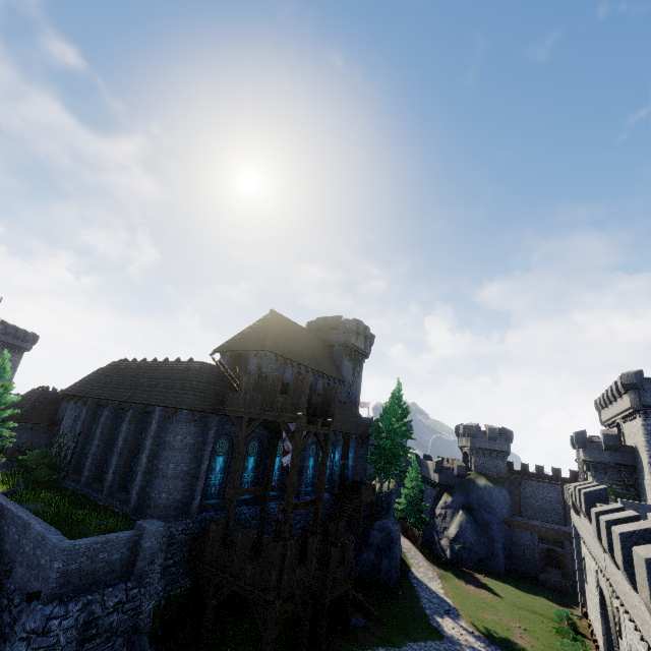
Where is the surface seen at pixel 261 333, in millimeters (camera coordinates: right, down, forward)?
(-6244, 749, 31969)

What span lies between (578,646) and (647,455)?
63.3ft

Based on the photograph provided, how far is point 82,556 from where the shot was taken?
1377 cm

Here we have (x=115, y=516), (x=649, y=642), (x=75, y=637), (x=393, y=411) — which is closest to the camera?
(x=649, y=642)

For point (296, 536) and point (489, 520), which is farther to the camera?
point (489, 520)

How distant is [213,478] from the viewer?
20641mm

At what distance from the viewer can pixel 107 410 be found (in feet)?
74.4

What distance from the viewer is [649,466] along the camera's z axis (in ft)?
106

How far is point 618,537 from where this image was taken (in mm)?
11969

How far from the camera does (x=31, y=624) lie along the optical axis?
11961 mm

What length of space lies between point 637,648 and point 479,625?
15852mm

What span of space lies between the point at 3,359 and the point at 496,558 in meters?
56.0

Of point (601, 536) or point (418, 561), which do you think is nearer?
point (601, 536)

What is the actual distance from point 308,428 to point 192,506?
8402 mm

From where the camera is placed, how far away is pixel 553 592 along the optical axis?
3569 centimetres

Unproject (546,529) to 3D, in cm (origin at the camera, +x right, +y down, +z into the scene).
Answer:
(2734, 2520, 4022)

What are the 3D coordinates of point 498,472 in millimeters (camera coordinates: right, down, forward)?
(26008, 22042, 48812)

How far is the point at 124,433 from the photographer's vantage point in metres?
20.7

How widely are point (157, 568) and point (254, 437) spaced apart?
30.1 feet

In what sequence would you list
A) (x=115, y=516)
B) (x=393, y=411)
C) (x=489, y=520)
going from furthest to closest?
1. (x=489, y=520)
2. (x=393, y=411)
3. (x=115, y=516)

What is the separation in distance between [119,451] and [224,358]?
12.8 metres

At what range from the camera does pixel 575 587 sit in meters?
37.4
